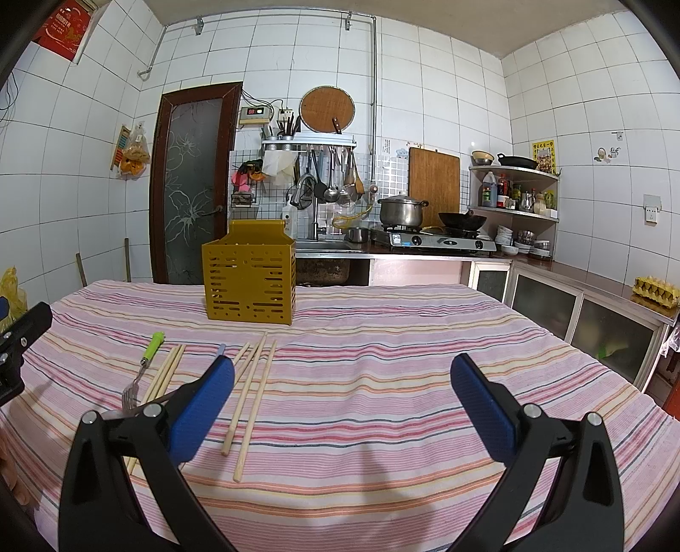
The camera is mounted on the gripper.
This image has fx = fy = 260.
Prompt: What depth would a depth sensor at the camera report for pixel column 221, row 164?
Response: 4.9 ft

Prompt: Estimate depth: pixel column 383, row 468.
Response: 0.5 ft

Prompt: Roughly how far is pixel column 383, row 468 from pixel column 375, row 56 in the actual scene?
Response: 7.2 ft

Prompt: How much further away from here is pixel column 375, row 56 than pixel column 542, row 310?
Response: 0.9 ft

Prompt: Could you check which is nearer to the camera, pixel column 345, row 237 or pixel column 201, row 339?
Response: pixel column 201, row 339

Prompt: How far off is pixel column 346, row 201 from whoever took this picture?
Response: 5.3 ft

